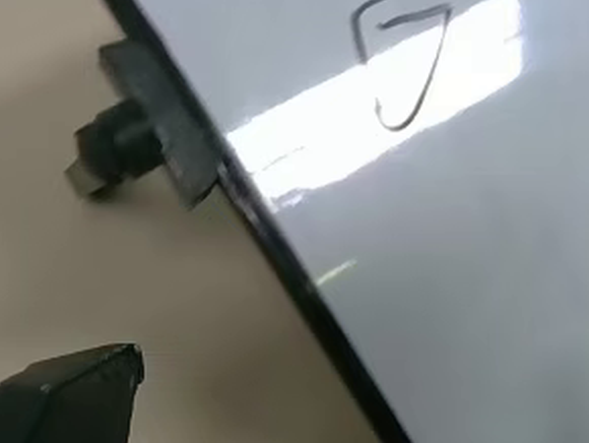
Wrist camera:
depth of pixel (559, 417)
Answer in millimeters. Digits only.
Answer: 148
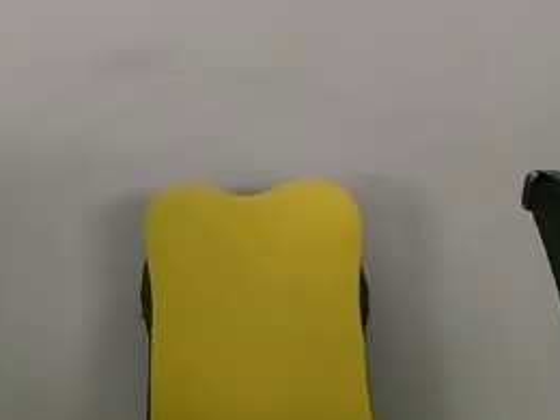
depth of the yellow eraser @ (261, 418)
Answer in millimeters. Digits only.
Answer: 123
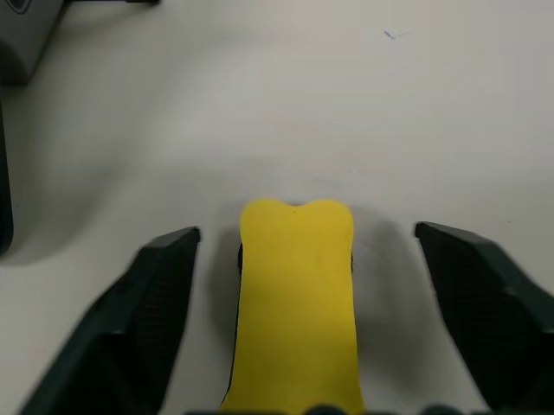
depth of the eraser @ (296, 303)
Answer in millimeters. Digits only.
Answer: 87
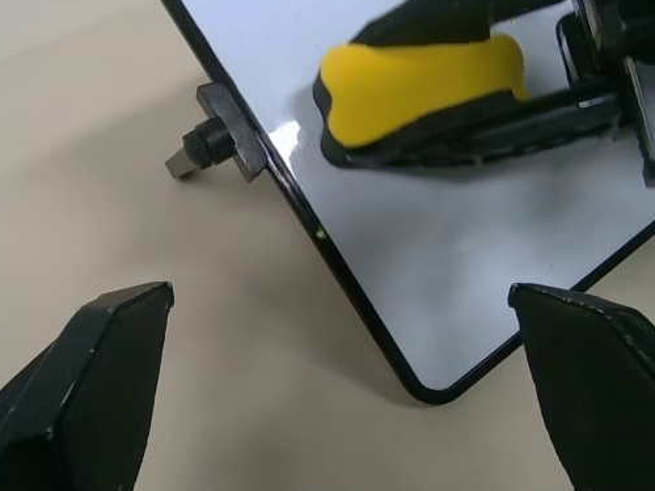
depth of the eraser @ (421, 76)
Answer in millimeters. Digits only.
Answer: 155
